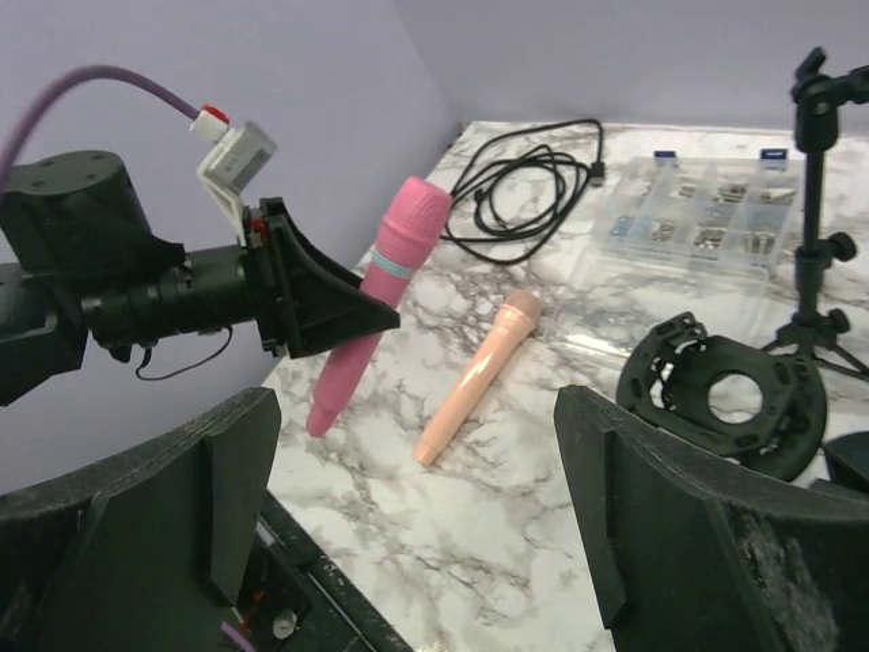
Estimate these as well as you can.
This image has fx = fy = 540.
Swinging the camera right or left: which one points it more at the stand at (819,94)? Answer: right
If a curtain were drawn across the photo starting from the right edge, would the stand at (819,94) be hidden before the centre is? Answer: yes
